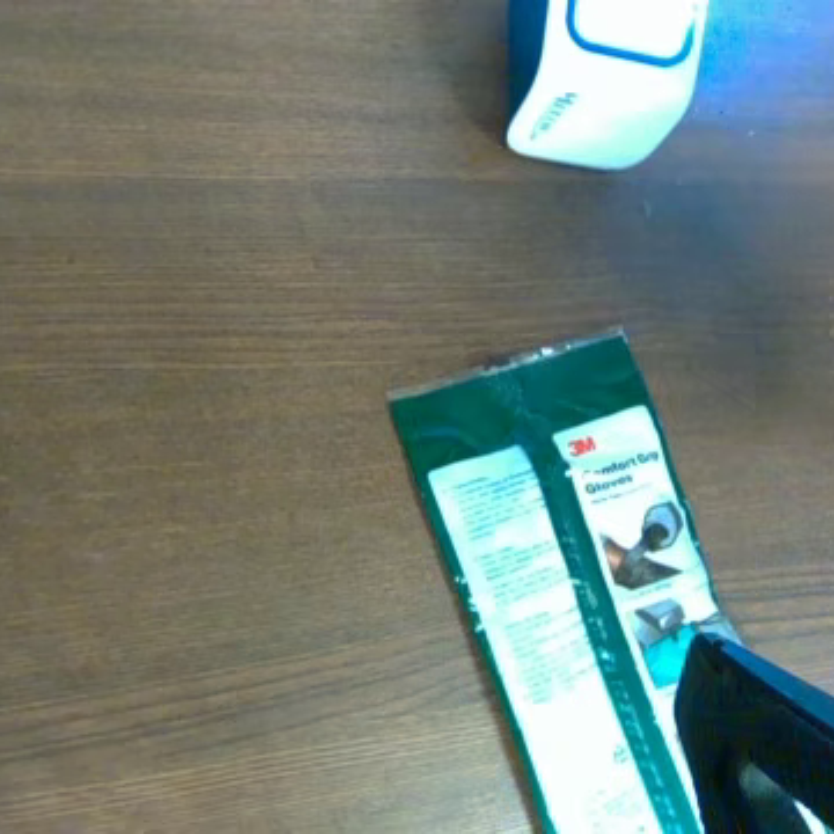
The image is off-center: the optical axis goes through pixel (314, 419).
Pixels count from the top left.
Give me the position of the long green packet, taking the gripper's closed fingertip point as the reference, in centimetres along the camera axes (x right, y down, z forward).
(11.2, -2.2, 28.5)
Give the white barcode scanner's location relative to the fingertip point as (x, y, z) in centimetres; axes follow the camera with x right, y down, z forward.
(15.1, -22.1, 28.7)
